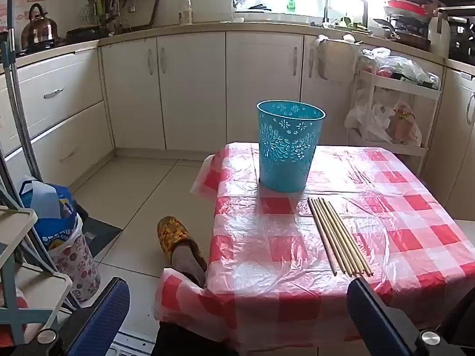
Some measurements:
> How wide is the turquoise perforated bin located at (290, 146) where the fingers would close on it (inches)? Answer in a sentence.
The turquoise perforated bin located at (290, 146) has a width of 4.4 in.
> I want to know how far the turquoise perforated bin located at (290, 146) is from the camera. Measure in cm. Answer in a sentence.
The depth of the turquoise perforated bin located at (290, 146) is 48.1 cm.
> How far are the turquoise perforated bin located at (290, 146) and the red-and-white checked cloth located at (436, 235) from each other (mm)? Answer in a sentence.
A straight line from the turquoise perforated bin located at (290, 146) to the red-and-white checked cloth located at (436, 235) would be 340 mm long.
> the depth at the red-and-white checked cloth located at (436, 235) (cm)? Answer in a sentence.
The red-and-white checked cloth located at (436, 235) appears at a camera distance of 41.9 cm.
